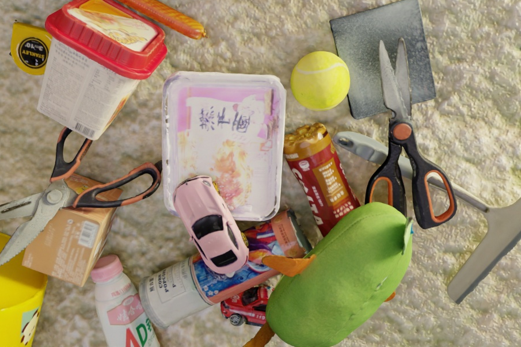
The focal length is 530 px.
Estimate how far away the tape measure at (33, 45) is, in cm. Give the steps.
Edges: (35, 26), (25, 72)
True size: about 5.5 cm
Size in the image = sqrt((35 - 25)^2 + (72 - 26)^2) = 47 px
Distance = focal length * true size / size in the image = 530 * 5.5 / 47 = 62.0 cm
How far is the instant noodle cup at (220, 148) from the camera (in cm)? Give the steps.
Edges: (236, 74), (236, 220)
True size: about 17.1 cm
Size in the image = 220 - 74 = 146 px
Distance = focal length * true size / size in the image = 530 * 17.1 / 146 = 62.1 cm
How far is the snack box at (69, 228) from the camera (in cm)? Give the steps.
Edges: (100, 182), (48, 275)
True size: about 13.0 cm
Size in the image = sqrt((100 - 48)^2 + (275 - 182)^2) = 107 px
Distance = focal length * true size / size in the image = 530 * 13.0 / 107 = 64.4 cm
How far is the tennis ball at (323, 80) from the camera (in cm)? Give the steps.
Edges: (290, 80), (350, 80)
True size: about 6.6 cm
Size in the image = 350 - 290 = 60 px
Distance = focal length * true size / size in the image = 530 * 6.6 / 60 = 58.3 cm
